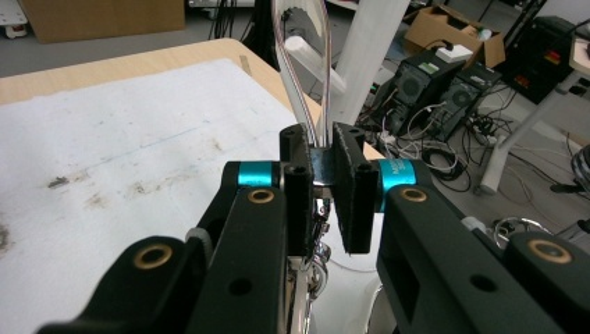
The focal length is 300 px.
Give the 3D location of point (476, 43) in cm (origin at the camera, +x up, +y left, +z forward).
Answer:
(82.1, -121.6, 200.7)

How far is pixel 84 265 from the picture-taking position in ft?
0.81

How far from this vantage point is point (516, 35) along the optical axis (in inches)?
88.14

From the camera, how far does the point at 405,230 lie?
6.7 centimetres

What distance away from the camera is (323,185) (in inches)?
4.30

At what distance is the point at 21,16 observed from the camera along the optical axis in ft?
4.70

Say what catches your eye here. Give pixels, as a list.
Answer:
- thin metal handle (316, 84)

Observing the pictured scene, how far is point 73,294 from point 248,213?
243mm

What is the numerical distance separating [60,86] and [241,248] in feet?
1.51

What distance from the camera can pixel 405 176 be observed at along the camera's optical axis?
0.292 feet

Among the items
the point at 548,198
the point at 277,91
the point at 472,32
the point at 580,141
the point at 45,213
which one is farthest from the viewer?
the point at 472,32

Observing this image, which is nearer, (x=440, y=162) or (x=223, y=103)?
(x=223, y=103)

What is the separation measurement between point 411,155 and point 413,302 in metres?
1.48

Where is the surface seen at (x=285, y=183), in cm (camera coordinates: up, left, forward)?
(-0.5, 0.3, 8.9)

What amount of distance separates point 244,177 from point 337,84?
81 millimetres

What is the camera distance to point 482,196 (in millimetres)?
1369

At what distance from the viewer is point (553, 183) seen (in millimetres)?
1553
